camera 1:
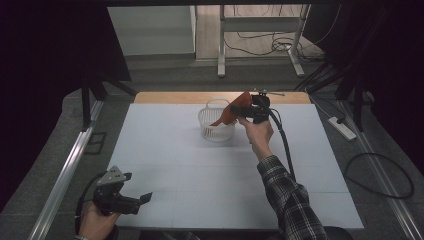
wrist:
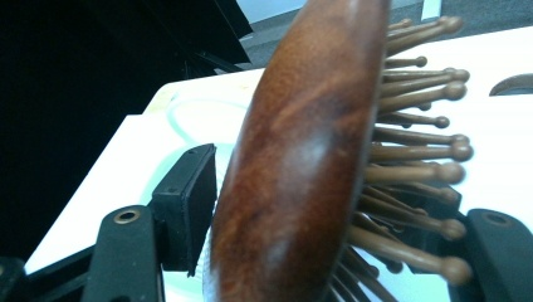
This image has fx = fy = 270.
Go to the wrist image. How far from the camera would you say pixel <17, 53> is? 86.7 centimeters.
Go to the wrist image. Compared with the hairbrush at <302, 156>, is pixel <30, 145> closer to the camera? No.
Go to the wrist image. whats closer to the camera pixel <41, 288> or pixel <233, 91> Pixel <41, 288>.
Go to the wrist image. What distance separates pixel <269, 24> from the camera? 171.4 centimeters.
